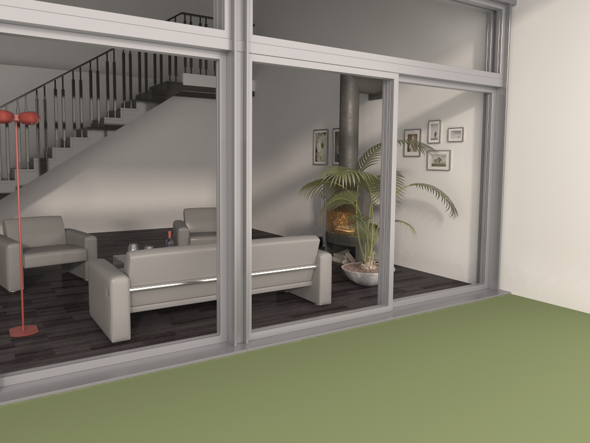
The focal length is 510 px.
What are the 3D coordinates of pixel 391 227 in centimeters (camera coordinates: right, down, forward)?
(89, 24, 472)

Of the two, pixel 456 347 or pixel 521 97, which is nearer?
pixel 456 347

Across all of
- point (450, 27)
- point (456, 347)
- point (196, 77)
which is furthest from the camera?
point (196, 77)

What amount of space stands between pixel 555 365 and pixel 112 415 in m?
2.96

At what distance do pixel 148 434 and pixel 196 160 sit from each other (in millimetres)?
8455

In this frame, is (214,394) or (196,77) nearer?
(214,394)

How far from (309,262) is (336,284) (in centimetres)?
111

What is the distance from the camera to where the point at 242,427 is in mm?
2747

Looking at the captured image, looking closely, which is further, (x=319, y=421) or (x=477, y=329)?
(x=477, y=329)

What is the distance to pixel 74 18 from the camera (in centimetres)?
314

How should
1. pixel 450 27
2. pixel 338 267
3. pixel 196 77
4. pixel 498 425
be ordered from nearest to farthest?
pixel 498 425 < pixel 450 27 < pixel 338 267 < pixel 196 77

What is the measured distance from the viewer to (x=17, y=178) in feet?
13.4

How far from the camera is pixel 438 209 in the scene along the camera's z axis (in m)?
6.36

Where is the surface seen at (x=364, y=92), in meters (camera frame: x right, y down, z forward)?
(0.95, -1.50, 7.01)

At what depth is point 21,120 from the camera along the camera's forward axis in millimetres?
4009

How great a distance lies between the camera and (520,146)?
5.39m

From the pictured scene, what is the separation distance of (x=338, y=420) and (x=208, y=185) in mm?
8522

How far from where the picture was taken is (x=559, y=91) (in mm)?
5020

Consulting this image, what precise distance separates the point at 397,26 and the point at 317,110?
2.08 metres

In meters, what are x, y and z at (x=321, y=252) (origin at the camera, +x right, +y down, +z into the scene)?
(0.26, 0.49, 4.94)

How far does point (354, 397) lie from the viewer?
3105 mm

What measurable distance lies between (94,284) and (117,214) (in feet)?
19.6

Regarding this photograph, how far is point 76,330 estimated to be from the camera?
4258 mm
